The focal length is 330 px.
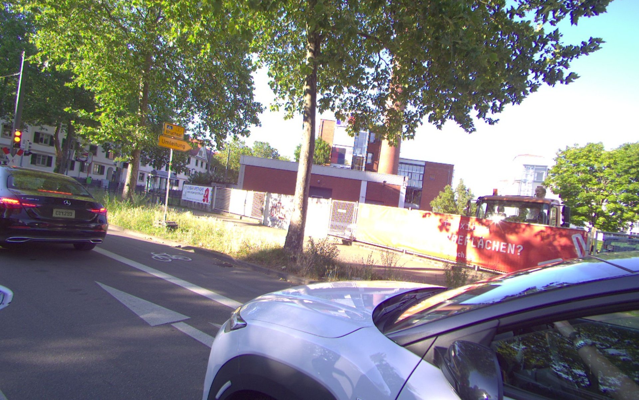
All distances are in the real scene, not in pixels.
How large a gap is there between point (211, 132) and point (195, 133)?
139cm

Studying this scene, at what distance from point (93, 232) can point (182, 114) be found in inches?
554

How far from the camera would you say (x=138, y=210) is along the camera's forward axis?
42.5 ft

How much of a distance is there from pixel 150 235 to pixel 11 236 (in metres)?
5.02

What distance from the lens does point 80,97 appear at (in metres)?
31.8

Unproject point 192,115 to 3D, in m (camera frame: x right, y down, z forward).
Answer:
(-7.63, -5.33, 19.52)

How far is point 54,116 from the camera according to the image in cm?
2727

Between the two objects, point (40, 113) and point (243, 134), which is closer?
point (243, 134)

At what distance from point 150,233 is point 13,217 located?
16.3 ft

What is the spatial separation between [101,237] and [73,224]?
0.53 metres

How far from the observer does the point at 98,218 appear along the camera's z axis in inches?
237

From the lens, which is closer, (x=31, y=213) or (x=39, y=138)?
(x=31, y=213)

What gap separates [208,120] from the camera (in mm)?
20468

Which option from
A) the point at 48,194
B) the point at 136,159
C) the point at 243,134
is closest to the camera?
the point at 48,194

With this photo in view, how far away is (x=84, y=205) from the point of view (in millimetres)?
5840

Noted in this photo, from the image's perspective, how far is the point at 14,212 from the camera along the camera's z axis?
16.7 ft

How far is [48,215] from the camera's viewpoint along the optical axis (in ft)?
17.8

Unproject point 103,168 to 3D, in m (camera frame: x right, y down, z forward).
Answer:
(-37.71, -6.67, 56.99)

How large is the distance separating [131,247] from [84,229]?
90.8 inches

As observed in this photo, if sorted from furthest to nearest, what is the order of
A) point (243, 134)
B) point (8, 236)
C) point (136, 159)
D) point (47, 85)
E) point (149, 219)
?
point (47, 85)
point (243, 134)
point (136, 159)
point (149, 219)
point (8, 236)

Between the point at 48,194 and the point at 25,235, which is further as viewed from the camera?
the point at 48,194

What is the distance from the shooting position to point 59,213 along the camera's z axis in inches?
218

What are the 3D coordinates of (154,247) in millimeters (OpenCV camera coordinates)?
(-4242, 953, 8362)
